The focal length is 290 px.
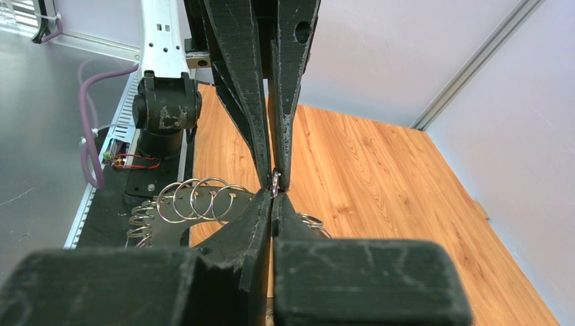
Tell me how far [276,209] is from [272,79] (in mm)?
64

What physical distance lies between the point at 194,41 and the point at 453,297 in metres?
0.18

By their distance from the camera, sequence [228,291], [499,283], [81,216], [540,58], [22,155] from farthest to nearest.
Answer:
[540,58]
[499,283]
[22,155]
[81,216]
[228,291]

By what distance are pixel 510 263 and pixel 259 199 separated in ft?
2.45

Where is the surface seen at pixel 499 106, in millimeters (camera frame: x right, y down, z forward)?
(550, -139, 738)

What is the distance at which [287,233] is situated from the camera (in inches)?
3.47

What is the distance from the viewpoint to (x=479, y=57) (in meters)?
0.79

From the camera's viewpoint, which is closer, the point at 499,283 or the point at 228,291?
the point at 228,291

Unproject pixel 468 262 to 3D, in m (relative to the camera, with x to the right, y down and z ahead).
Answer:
(0.376, 0.206, 0.588)

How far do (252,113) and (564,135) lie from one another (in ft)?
2.51

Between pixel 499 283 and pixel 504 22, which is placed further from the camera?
pixel 504 22

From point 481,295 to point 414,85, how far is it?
1.844ft

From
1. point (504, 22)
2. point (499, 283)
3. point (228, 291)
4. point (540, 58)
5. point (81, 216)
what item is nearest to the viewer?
point (228, 291)

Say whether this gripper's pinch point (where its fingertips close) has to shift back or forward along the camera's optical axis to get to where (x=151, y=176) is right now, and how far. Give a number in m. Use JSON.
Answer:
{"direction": "forward", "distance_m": 0.301}

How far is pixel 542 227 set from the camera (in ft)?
2.03

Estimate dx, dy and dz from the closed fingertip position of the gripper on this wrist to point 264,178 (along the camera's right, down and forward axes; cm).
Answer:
(-0.5, -0.9, 0.1)

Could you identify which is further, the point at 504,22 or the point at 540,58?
the point at 504,22

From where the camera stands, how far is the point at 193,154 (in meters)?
0.52

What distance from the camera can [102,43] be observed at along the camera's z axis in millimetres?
625

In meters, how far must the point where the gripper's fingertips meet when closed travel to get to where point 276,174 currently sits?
0.01

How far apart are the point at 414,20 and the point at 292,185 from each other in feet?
1.68

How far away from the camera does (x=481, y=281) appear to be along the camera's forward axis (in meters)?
0.57

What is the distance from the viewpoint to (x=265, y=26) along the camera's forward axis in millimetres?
141

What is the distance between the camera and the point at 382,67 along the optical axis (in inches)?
31.03

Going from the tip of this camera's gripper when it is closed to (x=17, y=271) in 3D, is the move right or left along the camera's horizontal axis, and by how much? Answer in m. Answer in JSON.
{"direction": "left", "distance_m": 0.025}

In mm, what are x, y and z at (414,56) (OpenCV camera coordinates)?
(348, -282, 774)

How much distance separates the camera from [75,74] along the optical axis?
544mm
